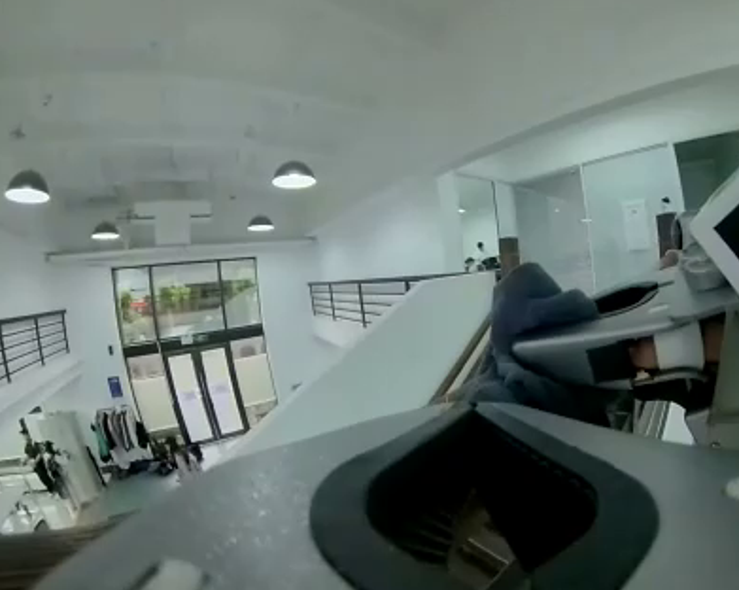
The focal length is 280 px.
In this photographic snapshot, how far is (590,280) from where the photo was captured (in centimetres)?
317.4

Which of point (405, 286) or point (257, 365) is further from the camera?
point (257, 365)

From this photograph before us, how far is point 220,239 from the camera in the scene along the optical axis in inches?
259.41

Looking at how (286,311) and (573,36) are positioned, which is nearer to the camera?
(573,36)

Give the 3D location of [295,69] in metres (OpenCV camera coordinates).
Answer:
(-1.028, -2.528, 2.883)

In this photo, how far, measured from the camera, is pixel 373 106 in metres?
3.568

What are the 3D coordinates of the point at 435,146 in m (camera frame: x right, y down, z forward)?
(0.629, -1.581, 2.768)

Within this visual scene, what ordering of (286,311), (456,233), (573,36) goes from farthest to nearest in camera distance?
(286,311)
(456,233)
(573,36)

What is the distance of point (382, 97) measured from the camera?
341.2 cm

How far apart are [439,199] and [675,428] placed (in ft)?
10.353

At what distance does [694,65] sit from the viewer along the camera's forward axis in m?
0.639

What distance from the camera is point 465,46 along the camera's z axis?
2158 millimetres

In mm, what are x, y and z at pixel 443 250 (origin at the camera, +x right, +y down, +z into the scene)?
(880, -543, 3404)

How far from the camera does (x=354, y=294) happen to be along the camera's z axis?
5600 mm

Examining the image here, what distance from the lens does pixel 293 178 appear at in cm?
323.1

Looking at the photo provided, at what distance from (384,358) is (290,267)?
638.2 cm

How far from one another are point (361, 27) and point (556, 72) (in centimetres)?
200.8

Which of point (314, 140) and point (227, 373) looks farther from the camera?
point (227, 373)

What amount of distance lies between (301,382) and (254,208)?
4468 mm

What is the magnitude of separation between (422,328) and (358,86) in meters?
3.148

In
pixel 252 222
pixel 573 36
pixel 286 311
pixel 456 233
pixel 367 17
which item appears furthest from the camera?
pixel 286 311

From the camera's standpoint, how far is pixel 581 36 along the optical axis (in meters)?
1.215

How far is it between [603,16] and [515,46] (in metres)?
0.814
